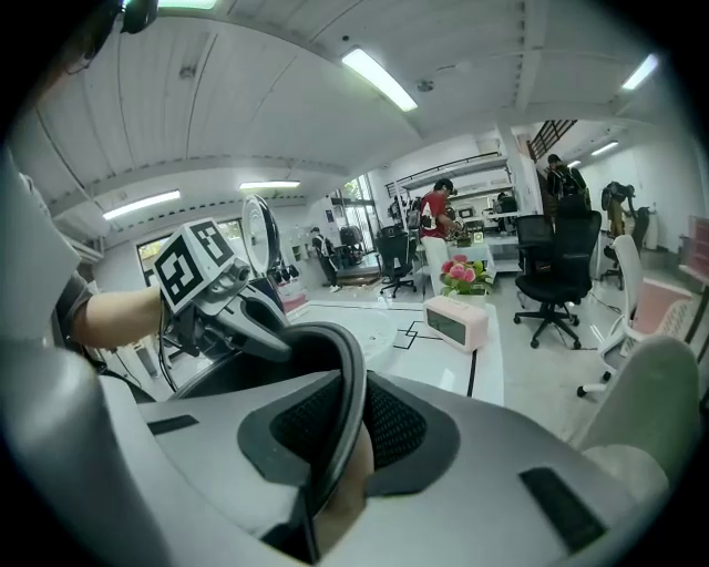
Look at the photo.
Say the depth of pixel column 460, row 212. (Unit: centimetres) Approx. 241 cm
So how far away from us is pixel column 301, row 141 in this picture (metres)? Approx. 2.09 m
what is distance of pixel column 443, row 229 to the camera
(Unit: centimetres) Approx. 178 cm
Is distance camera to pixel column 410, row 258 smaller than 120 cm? No
